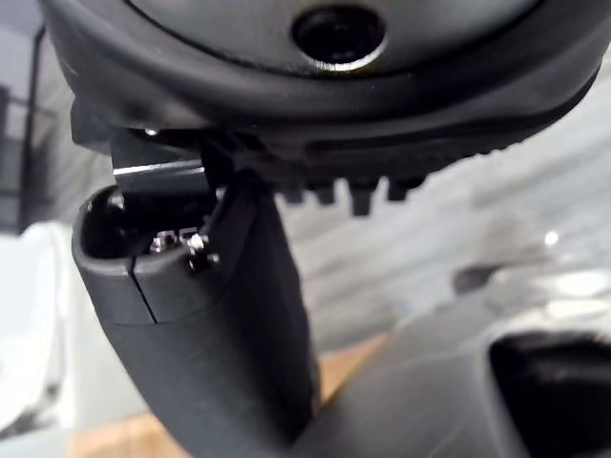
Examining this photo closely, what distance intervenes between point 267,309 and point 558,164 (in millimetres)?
607

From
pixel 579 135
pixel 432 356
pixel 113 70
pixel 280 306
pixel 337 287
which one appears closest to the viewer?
pixel 113 70

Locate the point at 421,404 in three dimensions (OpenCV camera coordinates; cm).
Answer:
(3.8, 5.9, 10.0)

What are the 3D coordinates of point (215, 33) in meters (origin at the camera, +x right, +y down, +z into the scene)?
(-0.014, -0.029, 0.041)

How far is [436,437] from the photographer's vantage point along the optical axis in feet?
0.282

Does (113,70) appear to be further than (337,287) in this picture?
No

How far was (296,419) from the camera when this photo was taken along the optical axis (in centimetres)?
8.0

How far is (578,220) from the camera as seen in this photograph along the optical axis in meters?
0.465

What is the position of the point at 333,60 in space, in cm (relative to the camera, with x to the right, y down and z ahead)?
(0.4, -2.7, 4.6)

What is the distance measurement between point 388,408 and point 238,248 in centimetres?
7.9

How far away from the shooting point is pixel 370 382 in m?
0.112

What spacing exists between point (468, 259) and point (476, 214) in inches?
3.36

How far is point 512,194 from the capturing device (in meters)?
0.512

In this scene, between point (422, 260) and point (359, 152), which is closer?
point (359, 152)

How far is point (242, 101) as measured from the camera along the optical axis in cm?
4.7

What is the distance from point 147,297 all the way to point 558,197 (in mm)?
619

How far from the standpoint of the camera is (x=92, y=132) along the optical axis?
60 millimetres

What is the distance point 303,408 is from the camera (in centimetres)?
8.2

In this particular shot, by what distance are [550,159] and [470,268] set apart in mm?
225

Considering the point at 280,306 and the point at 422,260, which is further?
the point at 422,260

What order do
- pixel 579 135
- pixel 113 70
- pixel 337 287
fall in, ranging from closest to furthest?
pixel 113 70
pixel 579 135
pixel 337 287

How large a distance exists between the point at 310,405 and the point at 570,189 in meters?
0.589

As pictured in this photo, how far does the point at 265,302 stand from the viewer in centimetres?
6.6
